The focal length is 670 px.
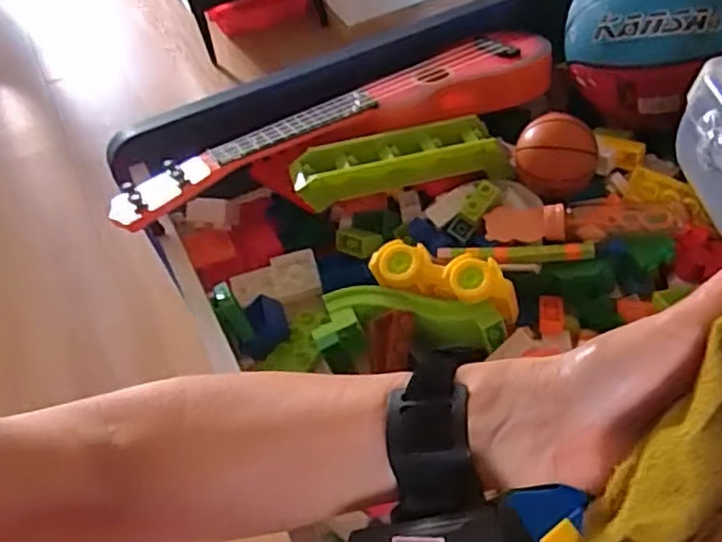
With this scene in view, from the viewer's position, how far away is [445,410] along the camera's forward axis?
279mm

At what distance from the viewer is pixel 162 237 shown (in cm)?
49.8

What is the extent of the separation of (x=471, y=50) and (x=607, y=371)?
38.0 centimetres

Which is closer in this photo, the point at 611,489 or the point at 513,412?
the point at 611,489

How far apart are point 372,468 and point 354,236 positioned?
0.240m

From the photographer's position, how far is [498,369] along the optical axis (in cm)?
28.9

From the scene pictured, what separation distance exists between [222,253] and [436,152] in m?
0.187

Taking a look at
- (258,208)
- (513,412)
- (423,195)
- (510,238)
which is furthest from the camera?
(258,208)

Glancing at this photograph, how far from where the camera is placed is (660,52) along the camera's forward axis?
18.09 inches

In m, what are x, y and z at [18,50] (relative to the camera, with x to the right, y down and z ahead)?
(-1.111, -0.722, 2.375)

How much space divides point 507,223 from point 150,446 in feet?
0.887

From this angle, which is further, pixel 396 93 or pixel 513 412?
pixel 396 93

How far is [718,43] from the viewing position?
438 millimetres

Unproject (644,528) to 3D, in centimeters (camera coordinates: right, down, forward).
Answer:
(11.0, 10.0, 24.6)

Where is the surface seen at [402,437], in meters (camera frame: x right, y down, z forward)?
(0.018, 0.071, 0.282)

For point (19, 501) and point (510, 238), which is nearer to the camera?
point (19, 501)

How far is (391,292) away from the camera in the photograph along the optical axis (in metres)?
0.453

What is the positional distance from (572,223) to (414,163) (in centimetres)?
12.2

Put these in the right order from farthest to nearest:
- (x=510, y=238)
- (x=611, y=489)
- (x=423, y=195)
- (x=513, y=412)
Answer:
(x=423, y=195), (x=510, y=238), (x=513, y=412), (x=611, y=489)

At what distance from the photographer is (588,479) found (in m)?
0.262

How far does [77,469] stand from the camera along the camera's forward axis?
0.295m

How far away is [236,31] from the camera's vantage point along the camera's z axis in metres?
2.098

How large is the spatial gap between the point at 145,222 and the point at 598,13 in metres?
0.362
